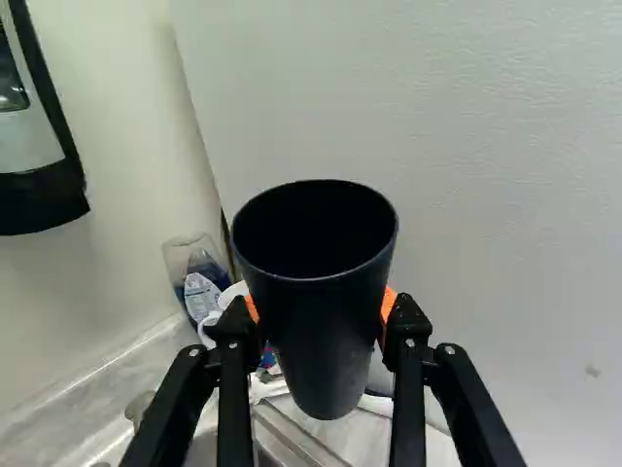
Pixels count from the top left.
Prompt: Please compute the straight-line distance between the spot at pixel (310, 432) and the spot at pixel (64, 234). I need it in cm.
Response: ~42.2 cm

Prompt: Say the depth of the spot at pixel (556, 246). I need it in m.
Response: ~0.167 m

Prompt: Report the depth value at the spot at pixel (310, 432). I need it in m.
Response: ~0.311 m

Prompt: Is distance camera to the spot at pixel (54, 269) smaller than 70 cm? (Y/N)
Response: Y

